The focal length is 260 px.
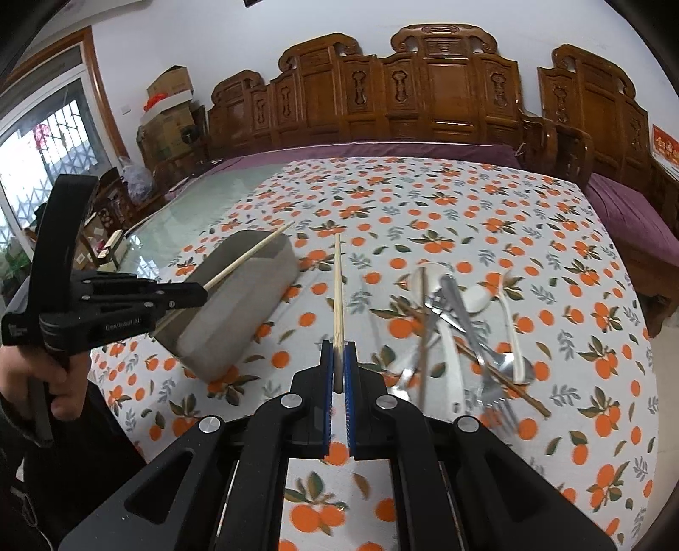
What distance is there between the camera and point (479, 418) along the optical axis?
0.586ft

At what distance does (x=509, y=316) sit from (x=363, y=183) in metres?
0.416

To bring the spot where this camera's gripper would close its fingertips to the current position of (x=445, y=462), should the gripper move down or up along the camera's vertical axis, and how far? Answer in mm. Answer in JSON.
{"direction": "down", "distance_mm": 17}

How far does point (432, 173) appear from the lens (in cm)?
52.3

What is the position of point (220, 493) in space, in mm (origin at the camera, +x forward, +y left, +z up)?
(50, 33, -57)

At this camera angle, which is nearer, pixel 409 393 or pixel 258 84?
pixel 409 393

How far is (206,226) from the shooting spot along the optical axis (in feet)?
1.824

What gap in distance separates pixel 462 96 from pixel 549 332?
3.896 feet

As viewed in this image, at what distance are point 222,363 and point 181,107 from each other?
2.221m

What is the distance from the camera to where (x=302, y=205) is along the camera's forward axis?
0.515m

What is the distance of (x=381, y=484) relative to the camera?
160 mm

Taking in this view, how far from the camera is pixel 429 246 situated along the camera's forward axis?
0.346 metres

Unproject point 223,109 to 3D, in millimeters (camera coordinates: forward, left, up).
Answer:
(1497, 865, 1326)

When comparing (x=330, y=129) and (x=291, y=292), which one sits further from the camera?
(x=330, y=129)

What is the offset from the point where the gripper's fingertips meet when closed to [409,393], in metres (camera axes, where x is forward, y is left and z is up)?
(0.083, -0.063, -0.058)

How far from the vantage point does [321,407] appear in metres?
0.080

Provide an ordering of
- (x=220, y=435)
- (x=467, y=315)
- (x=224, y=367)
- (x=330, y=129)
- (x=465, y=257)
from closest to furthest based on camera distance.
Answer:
(x=220, y=435) < (x=467, y=315) < (x=224, y=367) < (x=465, y=257) < (x=330, y=129)

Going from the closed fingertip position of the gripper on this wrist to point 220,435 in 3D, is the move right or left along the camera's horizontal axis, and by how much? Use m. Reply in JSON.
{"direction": "left", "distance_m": 0.035}

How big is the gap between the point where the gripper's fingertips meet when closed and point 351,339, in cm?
14.0

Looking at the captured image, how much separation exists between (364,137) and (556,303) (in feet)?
4.157

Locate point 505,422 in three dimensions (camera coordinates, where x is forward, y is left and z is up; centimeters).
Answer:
(16.7, -14.3, -11.7)

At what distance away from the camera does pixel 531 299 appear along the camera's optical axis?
246 mm

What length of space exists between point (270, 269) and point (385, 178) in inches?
14.50

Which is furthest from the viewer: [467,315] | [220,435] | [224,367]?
[224,367]

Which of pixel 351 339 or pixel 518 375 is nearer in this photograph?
pixel 518 375

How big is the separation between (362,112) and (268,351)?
4.326ft

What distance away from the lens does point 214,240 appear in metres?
0.497
